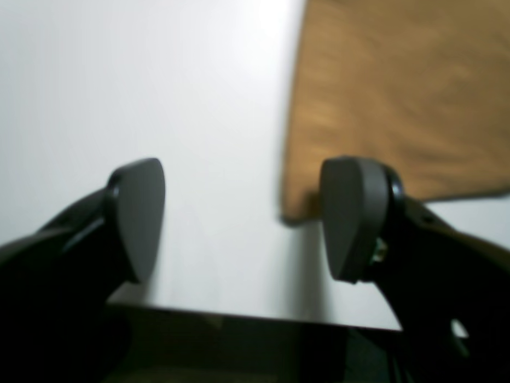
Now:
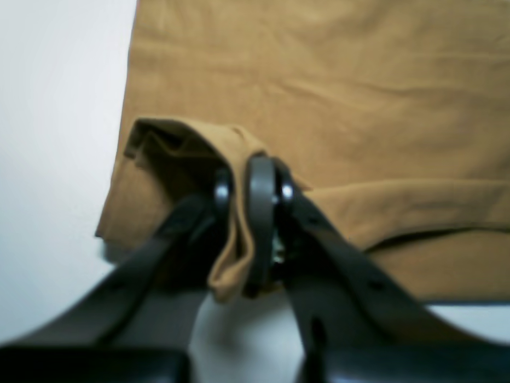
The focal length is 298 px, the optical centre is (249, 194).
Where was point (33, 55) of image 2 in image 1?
out of view
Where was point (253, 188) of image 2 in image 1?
moved
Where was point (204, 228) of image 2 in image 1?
on the gripper
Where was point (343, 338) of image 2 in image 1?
on the gripper
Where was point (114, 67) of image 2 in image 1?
out of view
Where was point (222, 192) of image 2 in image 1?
moved
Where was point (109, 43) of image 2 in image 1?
out of view
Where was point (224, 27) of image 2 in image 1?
out of view
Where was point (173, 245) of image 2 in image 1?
on the gripper
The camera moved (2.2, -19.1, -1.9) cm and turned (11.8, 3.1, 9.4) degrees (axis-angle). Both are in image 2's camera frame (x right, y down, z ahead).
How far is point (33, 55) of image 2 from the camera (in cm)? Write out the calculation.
Match in image 1: out of view, so can't triangulate
Depth ≈ 19.9 cm
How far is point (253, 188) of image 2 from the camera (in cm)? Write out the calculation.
Match in image 1: it moved, so can't triangulate
Depth ≈ 9.9 cm
